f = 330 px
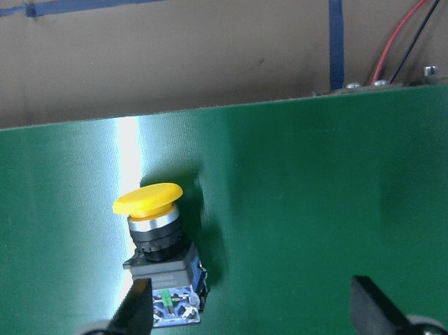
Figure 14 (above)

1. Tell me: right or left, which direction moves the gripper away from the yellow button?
Right
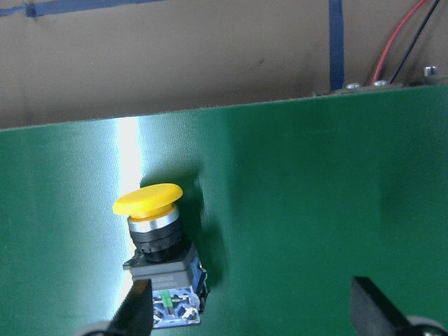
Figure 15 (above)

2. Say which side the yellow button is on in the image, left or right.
Left
